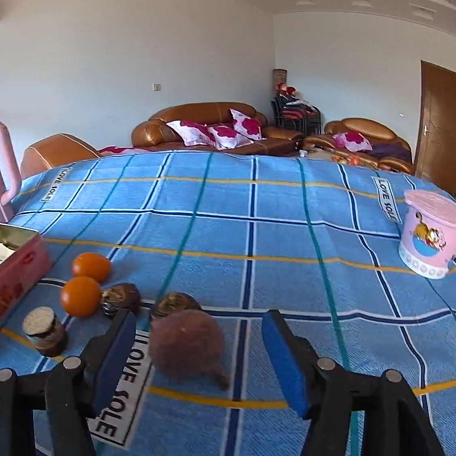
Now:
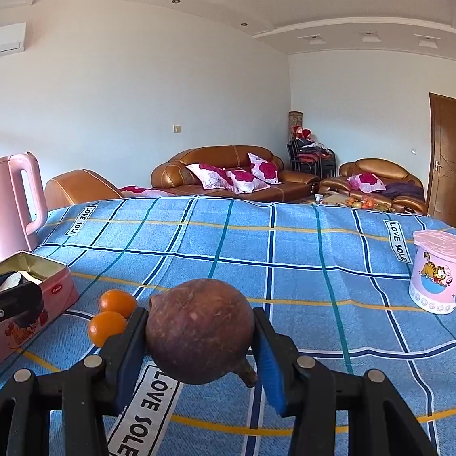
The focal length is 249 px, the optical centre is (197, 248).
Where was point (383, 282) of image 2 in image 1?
[372, 240]
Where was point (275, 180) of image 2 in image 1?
[258, 136]
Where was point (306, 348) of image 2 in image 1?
[294, 309]
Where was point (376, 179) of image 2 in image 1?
[362, 138]
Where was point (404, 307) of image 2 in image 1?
[395, 268]
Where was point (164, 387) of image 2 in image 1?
[141, 356]
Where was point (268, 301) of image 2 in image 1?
[250, 257]
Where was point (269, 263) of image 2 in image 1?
[251, 217]
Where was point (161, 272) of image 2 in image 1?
[137, 230]
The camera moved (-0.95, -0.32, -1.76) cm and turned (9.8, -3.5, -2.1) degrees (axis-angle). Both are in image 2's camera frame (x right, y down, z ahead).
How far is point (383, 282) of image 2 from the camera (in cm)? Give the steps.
In image 1: (372, 240)
Lens distortion: too large to triangulate
Estimated depth ≈ 27.3 cm
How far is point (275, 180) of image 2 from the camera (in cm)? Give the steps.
In image 1: (258, 136)
Lens distortion: too large to triangulate
Estimated depth ≈ 290.5 cm
